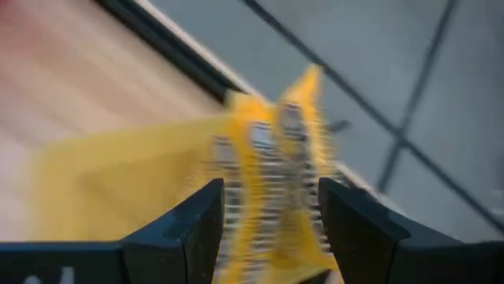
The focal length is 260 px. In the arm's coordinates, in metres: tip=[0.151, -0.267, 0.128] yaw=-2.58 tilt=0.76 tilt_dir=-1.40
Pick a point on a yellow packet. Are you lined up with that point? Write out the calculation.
Yellow packet: at (272, 170)
Where the gripper would land if lowered vertically: (240, 199)
Gap right in the image ~ 0.016 m
Gap up in the image ~ 0.017 m
Image right, in the arm's axes = (cos(yaw), sin(yaw)) = (cos(-2.58), sin(-2.58)) = (-0.846, -0.533)
Image up, in the arm's axes = (-sin(yaw), cos(yaw)) = (0.533, -0.846)
Move = gap right * image right + gap up * image up = 0.016 * (-0.846, -0.533) + 0.017 * (0.533, -0.846) = (-0.004, -0.023) m
New position = tip + move = (0.151, -0.267) + (-0.004, -0.023) = (0.147, -0.290) m
Distance to move = sqrt((-0.004)**2 + (-0.023)**2) = 0.023 m
Lined up (within 0.02 m)? 0.023 >= 0.02, so no
